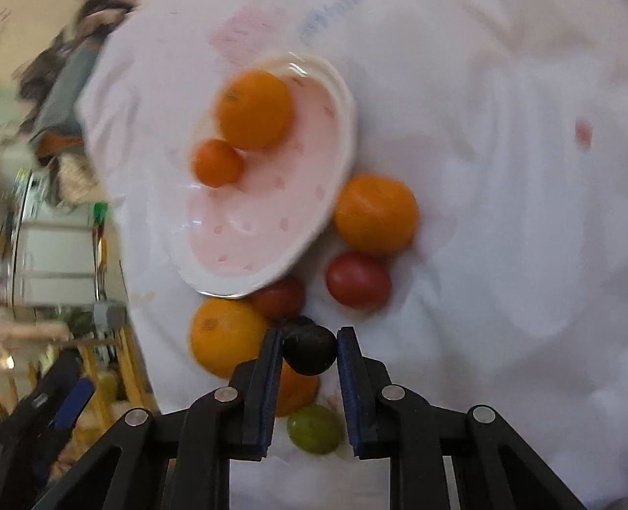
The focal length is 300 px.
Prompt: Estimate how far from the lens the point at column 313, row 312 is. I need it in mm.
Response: The point at column 313, row 312 sits about 188 mm away.

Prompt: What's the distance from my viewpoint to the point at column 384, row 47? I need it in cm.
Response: Close to 16.2 cm.

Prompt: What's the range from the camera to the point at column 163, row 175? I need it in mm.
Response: It's about 310 mm away.

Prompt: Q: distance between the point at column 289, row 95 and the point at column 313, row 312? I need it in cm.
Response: Close to 15.7 cm.

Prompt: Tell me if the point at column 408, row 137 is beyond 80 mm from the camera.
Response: yes

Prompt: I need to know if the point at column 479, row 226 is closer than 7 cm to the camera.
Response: no

